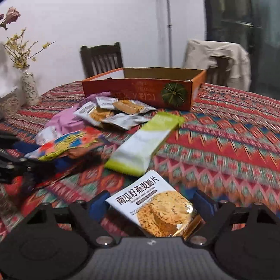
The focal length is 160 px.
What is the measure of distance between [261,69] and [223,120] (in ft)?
6.430

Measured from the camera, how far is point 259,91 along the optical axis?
156.8 cm

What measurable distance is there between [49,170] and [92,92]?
0.317 metres

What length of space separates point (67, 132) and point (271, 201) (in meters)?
0.343

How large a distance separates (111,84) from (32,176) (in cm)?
30.2

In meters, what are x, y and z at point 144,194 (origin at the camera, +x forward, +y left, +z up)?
(0.127, -0.004, -0.045)

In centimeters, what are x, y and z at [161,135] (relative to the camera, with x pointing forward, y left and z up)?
(22.5, -3.0, 0.6)

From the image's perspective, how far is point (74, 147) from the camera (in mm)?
187

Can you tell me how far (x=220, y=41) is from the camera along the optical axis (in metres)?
1.469

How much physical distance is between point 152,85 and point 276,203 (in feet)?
1.054

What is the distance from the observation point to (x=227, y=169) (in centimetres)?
18.0

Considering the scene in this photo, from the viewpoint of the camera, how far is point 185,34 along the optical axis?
57.90 inches

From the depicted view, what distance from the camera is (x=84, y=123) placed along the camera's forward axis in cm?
30.6

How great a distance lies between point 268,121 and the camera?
28.4 cm

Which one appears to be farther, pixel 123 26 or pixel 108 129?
pixel 123 26

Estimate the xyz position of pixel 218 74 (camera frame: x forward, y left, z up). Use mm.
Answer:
(1055, -592, 525)

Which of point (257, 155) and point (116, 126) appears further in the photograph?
point (116, 126)

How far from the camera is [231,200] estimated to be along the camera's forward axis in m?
0.140

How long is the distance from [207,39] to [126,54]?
1.010 metres

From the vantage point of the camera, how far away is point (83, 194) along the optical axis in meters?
0.171

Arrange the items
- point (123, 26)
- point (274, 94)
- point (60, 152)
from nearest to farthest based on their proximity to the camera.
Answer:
point (60, 152) < point (123, 26) < point (274, 94)

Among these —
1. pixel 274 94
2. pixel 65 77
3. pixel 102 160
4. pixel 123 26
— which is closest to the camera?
pixel 102 160

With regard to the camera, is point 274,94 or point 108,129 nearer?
point 108,129
